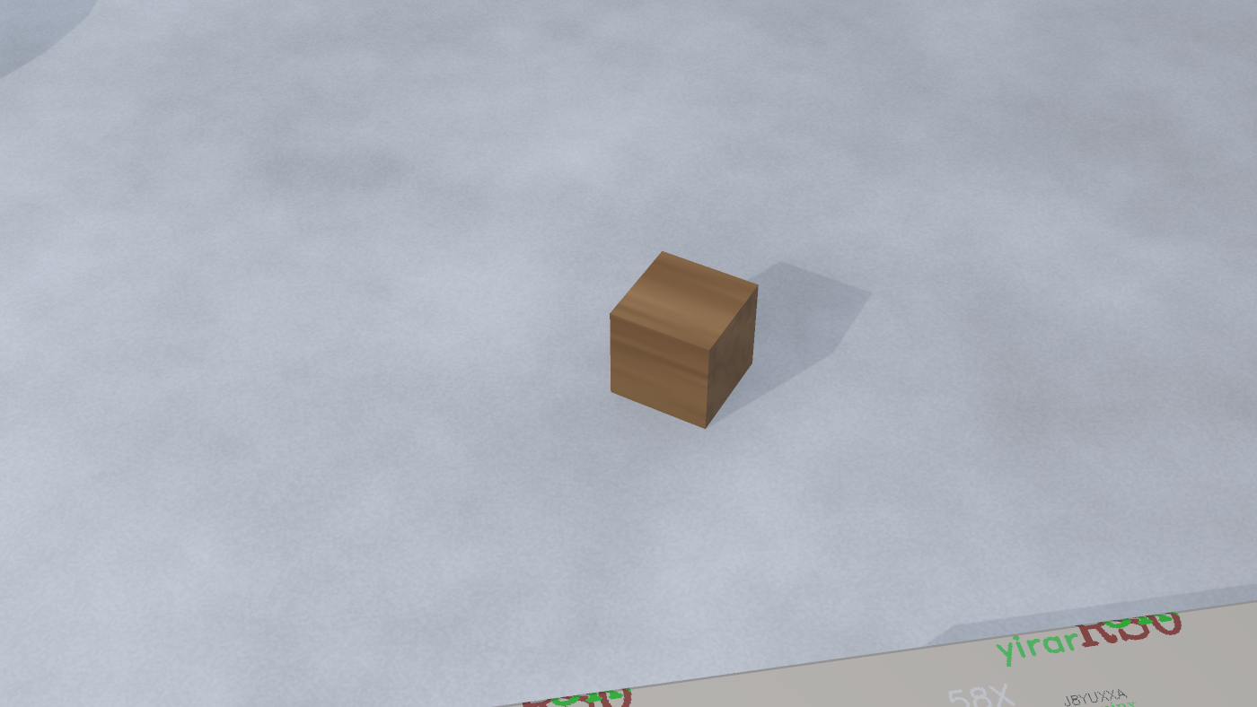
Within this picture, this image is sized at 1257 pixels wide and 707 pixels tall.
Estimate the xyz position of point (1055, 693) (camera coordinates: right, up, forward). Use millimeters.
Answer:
(44, -35, 156)

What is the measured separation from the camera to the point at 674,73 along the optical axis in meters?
0.40

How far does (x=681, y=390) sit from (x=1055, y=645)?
148 mm

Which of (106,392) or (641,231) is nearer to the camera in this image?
(106,392)

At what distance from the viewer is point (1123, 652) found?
0.16 m

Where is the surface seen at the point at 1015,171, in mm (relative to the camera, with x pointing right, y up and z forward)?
(95, 45, 369)

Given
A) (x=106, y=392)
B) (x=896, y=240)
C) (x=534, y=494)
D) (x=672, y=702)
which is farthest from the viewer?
(x=896, y=240)

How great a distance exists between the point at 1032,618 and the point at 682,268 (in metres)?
0.10

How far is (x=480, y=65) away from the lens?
1.325 feet

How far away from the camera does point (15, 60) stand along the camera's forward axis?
40.6 cm

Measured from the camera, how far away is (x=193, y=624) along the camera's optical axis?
0.891 feet

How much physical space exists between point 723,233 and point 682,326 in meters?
0.06

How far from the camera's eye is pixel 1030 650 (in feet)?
0.53

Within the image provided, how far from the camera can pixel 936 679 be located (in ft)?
0.52

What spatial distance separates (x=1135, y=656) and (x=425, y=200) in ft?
0.78

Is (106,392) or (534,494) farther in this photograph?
(106,392)

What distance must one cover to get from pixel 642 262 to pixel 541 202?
33mm

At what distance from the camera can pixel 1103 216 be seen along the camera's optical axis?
357mm

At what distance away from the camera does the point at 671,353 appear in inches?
11.70

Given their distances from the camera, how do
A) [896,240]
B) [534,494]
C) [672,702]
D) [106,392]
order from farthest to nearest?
[896,240], [106,392], [534,494], [672,702]

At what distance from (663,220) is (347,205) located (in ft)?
0.25

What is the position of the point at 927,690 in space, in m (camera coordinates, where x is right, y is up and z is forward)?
(0.031, -0.035, 0.157)

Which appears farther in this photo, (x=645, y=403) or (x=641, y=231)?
(x=641, y=231)
